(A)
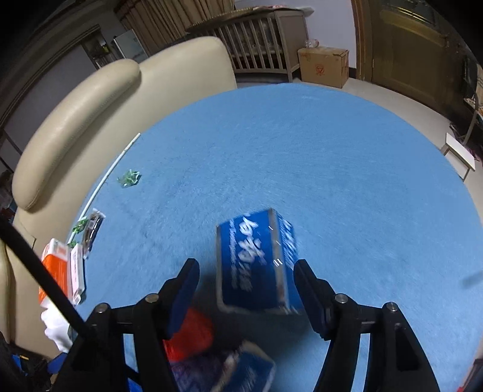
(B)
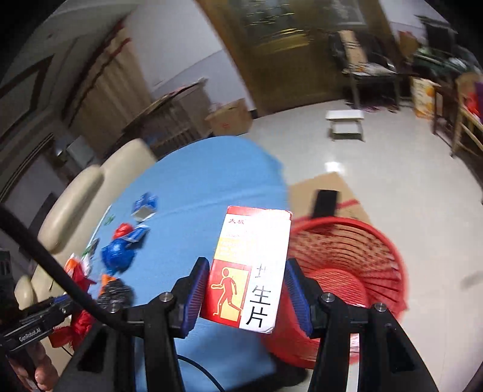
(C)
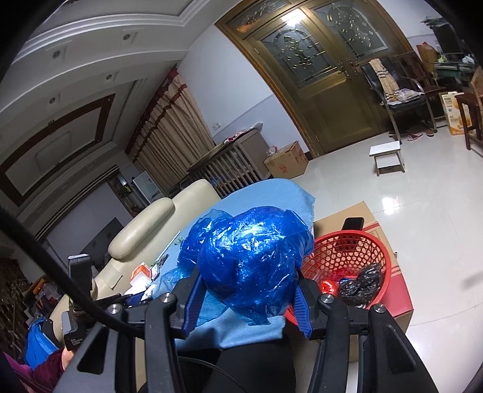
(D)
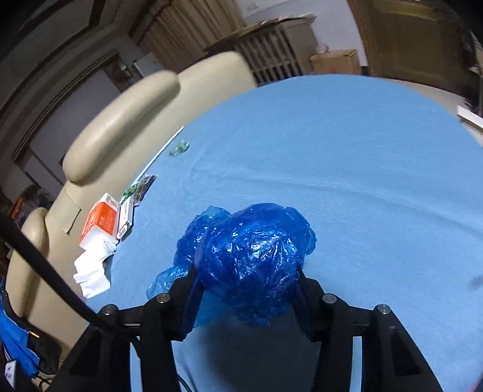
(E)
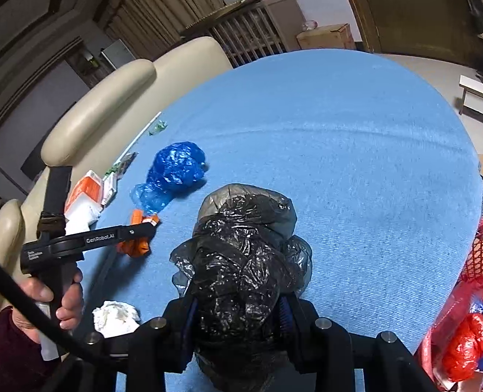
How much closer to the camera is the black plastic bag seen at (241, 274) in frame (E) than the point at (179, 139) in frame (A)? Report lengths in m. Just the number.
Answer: 0.227
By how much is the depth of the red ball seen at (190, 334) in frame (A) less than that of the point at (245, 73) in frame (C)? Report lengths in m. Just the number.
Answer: 1.975
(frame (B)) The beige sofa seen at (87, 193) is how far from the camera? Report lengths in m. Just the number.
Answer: 0.657
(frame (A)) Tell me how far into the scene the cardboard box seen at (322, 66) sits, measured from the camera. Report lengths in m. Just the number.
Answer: 1.207
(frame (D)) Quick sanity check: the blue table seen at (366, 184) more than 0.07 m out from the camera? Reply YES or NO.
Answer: YES.
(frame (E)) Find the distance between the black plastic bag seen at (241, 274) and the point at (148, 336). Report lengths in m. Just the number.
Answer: 0.047
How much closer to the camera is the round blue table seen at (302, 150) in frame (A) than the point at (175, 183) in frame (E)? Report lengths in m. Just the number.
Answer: 0.065
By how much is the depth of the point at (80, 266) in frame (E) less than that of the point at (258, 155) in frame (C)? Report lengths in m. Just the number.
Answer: 2.092
